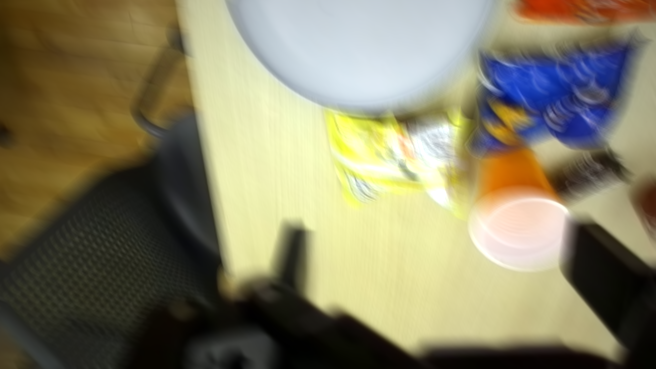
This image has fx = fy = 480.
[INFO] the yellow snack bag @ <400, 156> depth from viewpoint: 50.9 cm
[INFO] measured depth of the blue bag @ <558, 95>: 44.2 cm
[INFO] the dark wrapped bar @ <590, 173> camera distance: 51.1 cm
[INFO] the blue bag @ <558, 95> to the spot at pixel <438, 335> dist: 43.1 cm
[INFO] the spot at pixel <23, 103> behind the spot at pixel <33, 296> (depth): 108.4 cm
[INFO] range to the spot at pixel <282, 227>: 67.6 cm
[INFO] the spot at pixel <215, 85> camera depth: 57.1 cm
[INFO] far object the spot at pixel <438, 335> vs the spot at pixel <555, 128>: the spot at pixel <438, 335>
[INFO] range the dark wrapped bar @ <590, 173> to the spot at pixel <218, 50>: 43.0 cm
